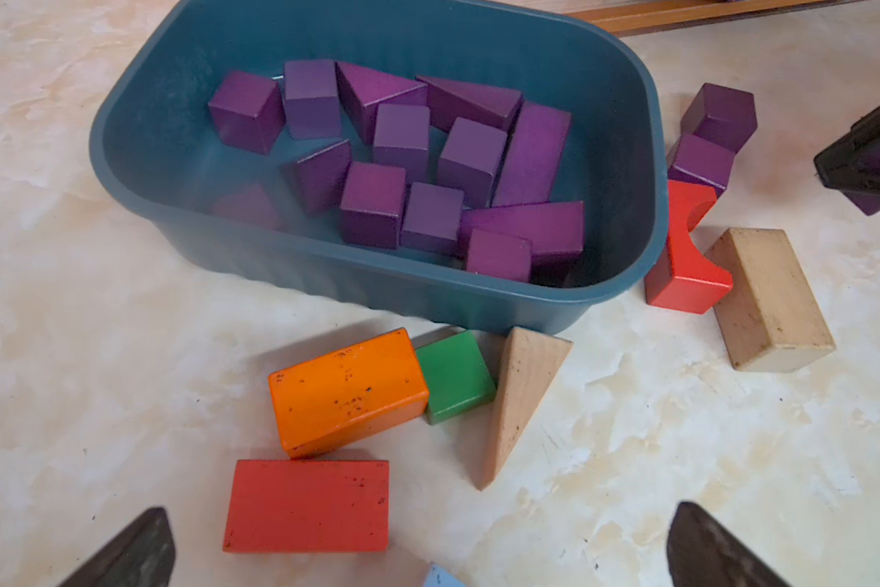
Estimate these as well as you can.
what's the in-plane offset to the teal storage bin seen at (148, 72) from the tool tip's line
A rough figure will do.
Shift it 126 millimeters to the left and 53 millimeters up.

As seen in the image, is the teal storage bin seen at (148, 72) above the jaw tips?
Yes.

